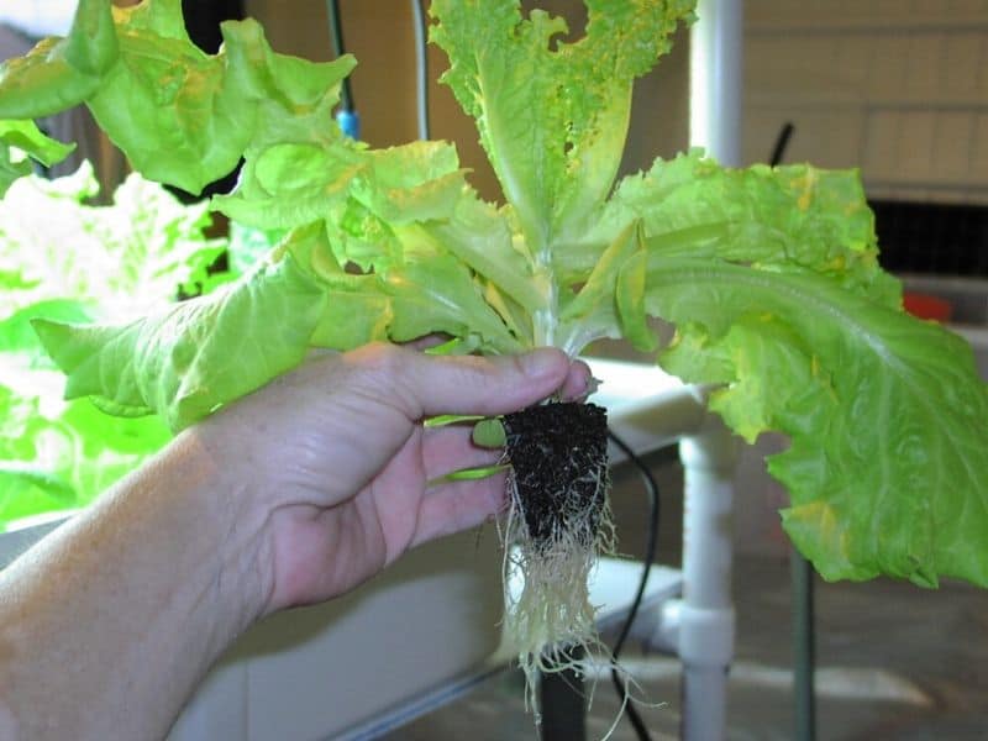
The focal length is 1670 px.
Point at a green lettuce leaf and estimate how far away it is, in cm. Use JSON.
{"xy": [193, 347], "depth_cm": 46.9}
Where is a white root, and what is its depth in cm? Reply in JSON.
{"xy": [553, 586], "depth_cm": 53.9}
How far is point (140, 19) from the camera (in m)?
0.476
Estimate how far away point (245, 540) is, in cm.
49.5
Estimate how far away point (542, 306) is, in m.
0.523
